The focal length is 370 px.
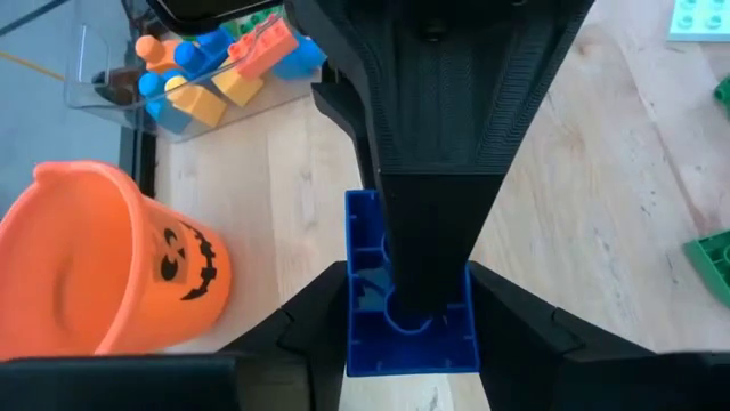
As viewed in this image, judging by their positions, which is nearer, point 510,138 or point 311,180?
point 510,138

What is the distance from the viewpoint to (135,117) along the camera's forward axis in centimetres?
38.0

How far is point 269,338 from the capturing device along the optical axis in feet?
0.20

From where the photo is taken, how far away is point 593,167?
27.8cm

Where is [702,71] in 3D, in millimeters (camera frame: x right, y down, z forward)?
(245, -101, 269)

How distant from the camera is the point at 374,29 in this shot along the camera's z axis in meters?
0.07

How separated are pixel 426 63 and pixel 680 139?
290mm

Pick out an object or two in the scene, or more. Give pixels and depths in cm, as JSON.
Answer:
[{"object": "brick", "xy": [388, 356], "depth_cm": 9.1}]

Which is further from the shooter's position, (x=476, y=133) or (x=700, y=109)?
(x=700, y=109)

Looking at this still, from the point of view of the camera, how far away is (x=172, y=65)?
1.363ft

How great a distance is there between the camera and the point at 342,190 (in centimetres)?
34.7

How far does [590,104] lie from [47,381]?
0.34 m

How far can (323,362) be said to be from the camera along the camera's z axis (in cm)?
6.8

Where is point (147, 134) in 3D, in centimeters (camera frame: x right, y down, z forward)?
(-27.0, -9.2, 44.9)

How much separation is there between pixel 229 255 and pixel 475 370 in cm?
32.8

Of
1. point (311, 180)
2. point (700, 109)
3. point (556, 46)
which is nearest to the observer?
point (556, 46)

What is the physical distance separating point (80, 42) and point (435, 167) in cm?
48.5

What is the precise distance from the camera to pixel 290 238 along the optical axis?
0.35 meters
